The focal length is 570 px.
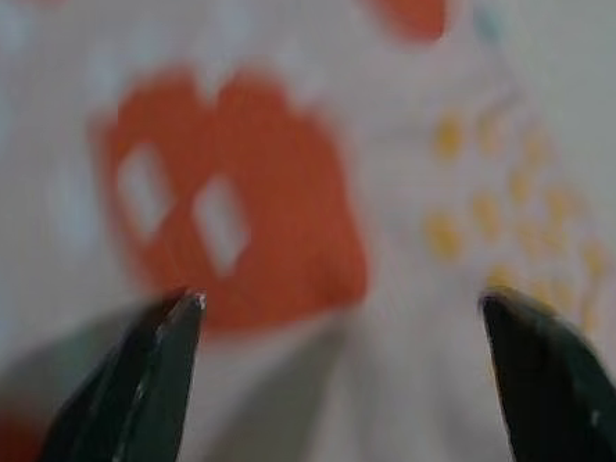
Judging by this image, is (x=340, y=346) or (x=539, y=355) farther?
(x=340, y=346)

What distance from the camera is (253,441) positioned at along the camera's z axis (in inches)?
4.95

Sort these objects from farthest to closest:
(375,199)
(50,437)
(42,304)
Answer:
(375,199) > (42,304) > (50,437)

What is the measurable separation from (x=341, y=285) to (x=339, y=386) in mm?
24

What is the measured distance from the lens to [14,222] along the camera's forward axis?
0.363 ft

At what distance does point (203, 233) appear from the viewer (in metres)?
0.13

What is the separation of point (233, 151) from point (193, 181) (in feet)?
0.04

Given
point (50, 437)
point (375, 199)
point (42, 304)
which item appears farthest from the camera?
point (375, 199)

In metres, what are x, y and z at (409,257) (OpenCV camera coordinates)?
(0.027, 0.007, 0.153)

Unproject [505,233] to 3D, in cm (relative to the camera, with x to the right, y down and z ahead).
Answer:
(6.1, 0.1, 17.6)

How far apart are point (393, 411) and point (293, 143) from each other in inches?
2.80

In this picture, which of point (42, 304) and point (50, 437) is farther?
point (42, 304)

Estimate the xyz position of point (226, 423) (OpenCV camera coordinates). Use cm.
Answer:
(-1.8, 4.2, 12.3)

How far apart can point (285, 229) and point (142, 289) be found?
0.121 ft

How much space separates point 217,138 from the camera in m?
0.13

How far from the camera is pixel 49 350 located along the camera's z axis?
10.8cm

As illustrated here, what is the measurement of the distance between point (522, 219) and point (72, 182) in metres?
0.14

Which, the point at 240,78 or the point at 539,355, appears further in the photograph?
the point at 240,78

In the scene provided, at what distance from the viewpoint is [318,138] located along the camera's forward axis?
14.8 centimetres

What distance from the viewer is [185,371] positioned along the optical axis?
9.8 centimetres

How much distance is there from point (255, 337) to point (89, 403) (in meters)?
0.06

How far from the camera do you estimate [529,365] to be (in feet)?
0.31

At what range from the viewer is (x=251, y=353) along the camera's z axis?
0.422ft
